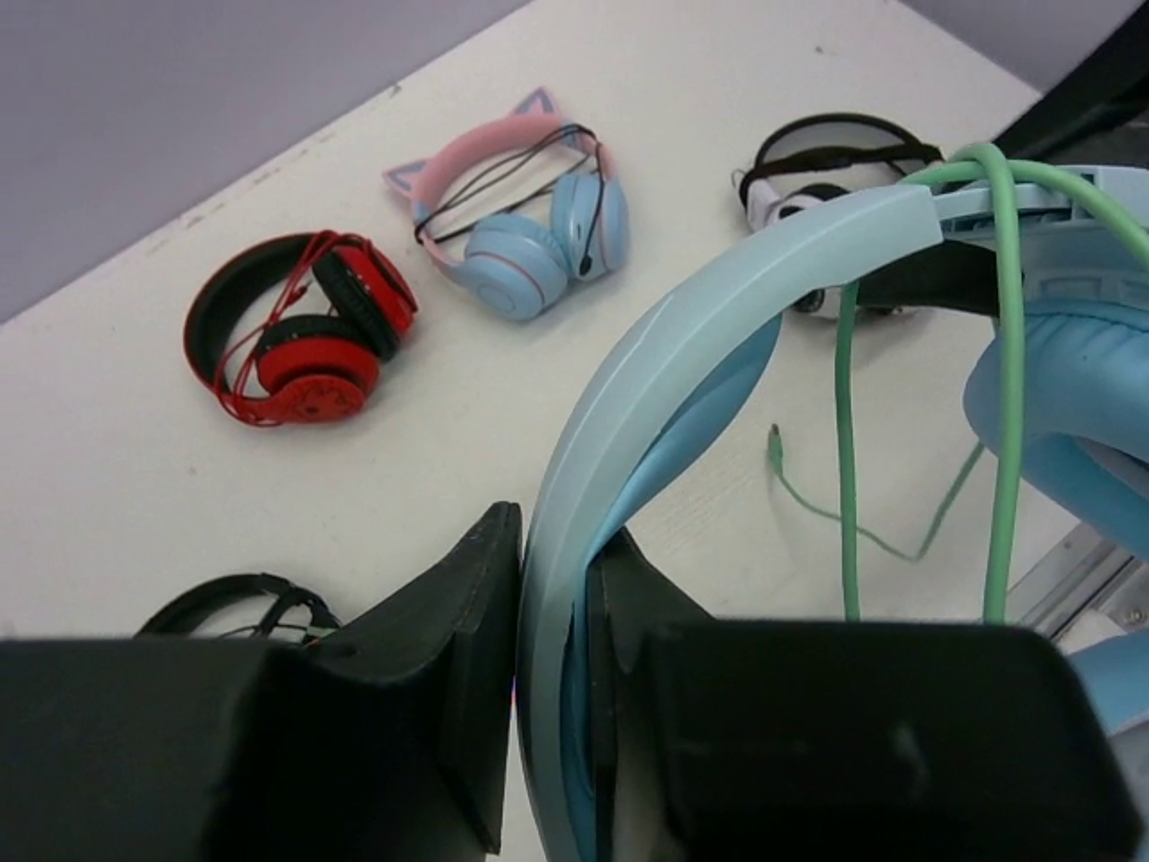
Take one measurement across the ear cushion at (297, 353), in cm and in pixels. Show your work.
Real span ≈ 8.1 cm
Edges: (255, 353), (374, 355)
Apparent span = sqrt((374 - 255)^2 + (355 - 353)^2) = 119 px
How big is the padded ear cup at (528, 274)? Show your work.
Real span ≈ 8.0 cm
Edges: (471, 236), (561, 296)
Apparent span = sqrt((561 - 471)^2 + (296 - 236)^2) = 108 px
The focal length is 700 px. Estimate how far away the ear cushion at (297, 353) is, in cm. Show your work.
Distance = focal length * real span / apparent span = 700 * 8.1 / 119 = 47.6 cm
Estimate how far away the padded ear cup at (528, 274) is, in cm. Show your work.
Distance = focal length * real span / apparent span = 700 * 8.0 / 108 = 51.9 cm
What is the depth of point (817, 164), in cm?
54.1
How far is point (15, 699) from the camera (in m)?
0.03
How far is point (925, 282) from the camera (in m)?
0.19
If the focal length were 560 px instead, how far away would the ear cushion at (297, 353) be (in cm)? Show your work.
Distance = focal length * real span / apparent span = 560 * 8.1 / 119 = 38.1 cm
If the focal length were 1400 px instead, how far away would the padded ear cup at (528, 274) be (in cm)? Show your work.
Distance = focal length * real span / apparent span = 1400 * 8.0 / 108 = 103.7 cm
